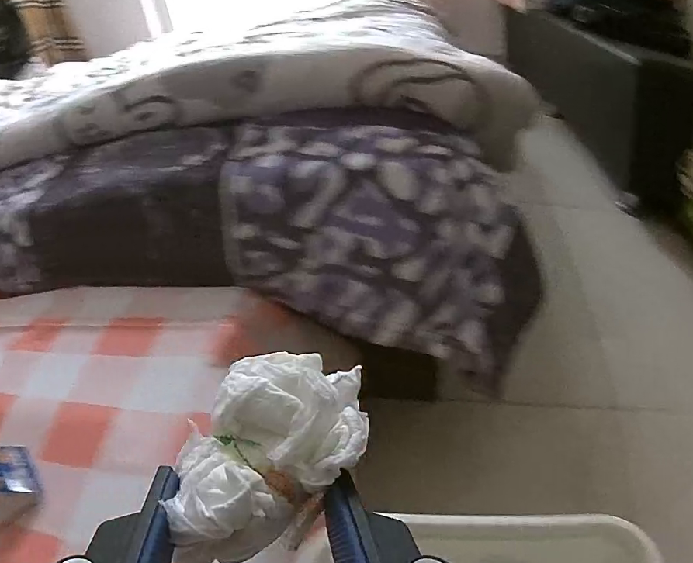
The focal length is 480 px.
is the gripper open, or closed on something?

it's closed on some crumpled white tissue.

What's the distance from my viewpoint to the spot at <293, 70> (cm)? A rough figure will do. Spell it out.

Fifty centimetres

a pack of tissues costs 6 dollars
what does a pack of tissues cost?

a pack of tissues costs 6 dollars.

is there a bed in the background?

yes, there is

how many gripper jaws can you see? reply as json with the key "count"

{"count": 2}

